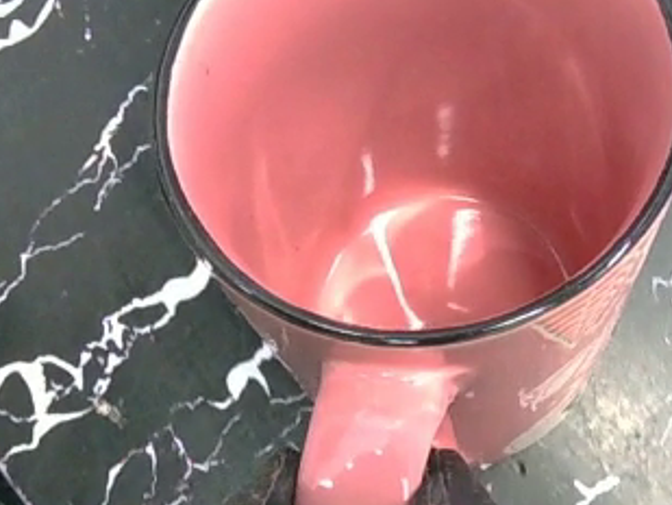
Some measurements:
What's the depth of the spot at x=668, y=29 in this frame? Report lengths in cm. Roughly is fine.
Approximately 13 cm.
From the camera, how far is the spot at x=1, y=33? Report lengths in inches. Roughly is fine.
Roughly 12 in from the viewpoint.
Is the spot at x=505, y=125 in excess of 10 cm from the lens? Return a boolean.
True
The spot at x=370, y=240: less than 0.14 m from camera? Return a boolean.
False
